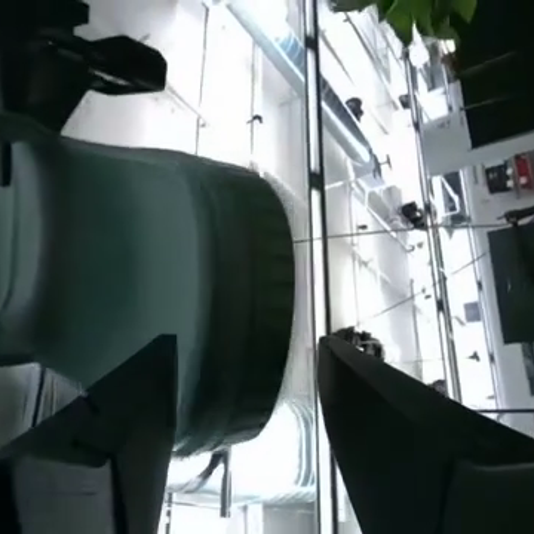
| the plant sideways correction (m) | right by 0.148 |
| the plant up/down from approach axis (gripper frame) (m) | up by 0.102 |
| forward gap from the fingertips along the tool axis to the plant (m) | 0.276 |
